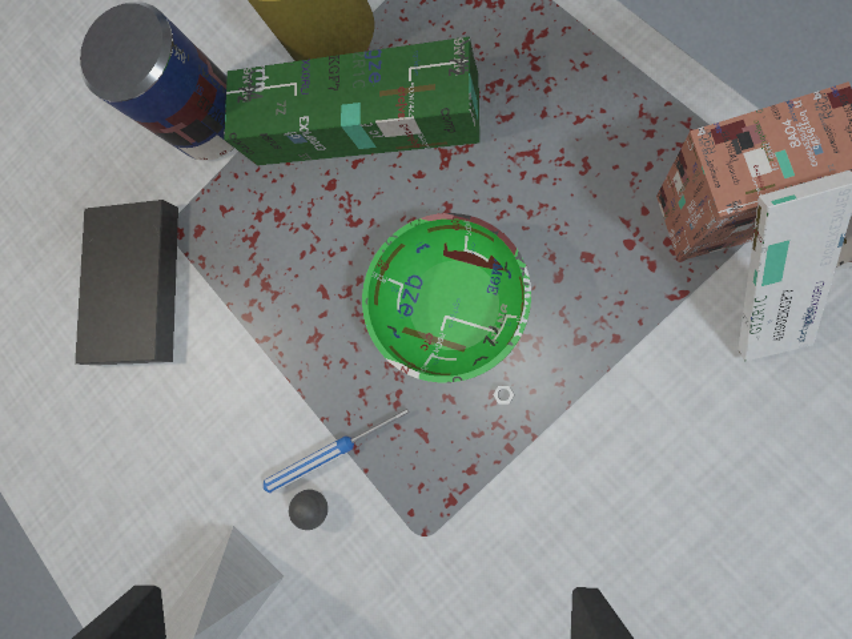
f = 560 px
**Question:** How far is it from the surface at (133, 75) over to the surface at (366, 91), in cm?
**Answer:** About 15.7 cm

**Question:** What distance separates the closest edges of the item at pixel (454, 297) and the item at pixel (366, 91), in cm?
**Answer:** About 6.8 cm

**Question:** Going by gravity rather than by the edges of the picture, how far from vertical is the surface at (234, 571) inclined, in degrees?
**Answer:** About 0 deg

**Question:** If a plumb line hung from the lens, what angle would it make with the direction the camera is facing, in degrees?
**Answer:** About 15 deg

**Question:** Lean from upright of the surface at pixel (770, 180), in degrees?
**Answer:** About 90 deg

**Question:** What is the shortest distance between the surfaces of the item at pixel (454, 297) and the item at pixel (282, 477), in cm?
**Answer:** About 3.4 cm

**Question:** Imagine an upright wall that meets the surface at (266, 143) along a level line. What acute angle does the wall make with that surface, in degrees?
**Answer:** About 0 deg

